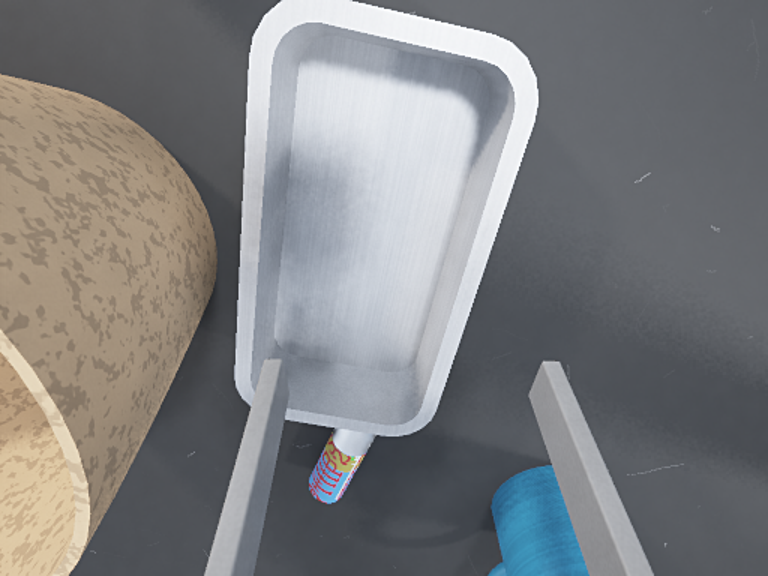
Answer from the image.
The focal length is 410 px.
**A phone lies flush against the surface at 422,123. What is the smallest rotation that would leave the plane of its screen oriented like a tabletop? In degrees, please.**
0°

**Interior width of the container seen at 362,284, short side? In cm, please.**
7.0 centimeters

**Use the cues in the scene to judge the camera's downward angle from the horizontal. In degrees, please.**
63°

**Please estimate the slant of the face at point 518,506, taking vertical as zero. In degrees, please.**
0°

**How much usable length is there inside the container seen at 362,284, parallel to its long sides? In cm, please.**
13.7 centimeters

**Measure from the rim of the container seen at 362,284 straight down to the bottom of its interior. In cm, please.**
3.6 centimeters

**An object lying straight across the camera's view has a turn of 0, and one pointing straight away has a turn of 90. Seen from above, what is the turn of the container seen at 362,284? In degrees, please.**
79°

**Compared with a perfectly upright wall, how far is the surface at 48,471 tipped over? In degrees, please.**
8°

